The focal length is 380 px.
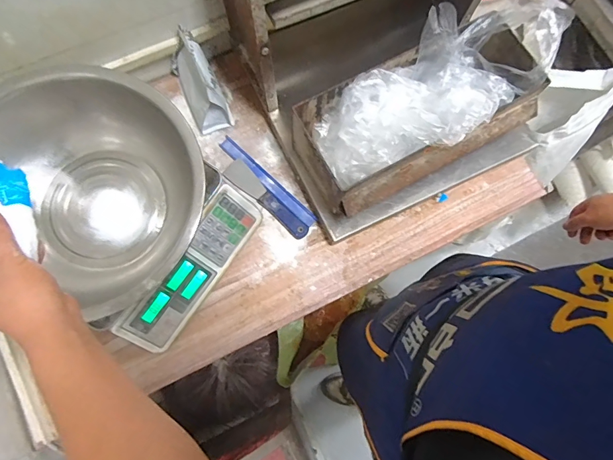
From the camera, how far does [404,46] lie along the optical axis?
37.76 inches

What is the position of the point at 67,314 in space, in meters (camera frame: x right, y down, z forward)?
(-0.221, 0.078, 0.353)

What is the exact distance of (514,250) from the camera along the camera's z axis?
5.289 feet

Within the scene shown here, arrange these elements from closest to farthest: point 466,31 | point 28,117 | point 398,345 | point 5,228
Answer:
point 5,228
point 398,345
point 28,117
point 466,31

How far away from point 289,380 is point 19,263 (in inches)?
34.01

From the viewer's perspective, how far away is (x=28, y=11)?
630mm

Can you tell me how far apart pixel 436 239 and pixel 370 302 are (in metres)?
0.69

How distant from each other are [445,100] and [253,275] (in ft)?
1.53

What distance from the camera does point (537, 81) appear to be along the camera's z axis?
0.68m

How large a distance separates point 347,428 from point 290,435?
71.6cm

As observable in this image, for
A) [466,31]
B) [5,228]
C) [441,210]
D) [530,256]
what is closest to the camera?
[5,228]

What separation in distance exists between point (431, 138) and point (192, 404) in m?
1.11

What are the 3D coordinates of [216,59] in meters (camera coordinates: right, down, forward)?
(-0.206, -0.392, 0.880)

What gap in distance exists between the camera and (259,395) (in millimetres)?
1226

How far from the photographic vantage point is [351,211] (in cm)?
67.0

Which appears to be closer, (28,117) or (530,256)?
(28,117)

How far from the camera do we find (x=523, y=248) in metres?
1.62

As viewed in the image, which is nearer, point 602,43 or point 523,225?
point 602,43

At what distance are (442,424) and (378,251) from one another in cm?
50.2

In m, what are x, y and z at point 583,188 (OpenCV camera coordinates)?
(1.027, -0.152, 1.406)

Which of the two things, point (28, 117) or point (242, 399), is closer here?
point (28, 117)

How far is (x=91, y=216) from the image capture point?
2.177ft

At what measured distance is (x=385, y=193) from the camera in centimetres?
68.0
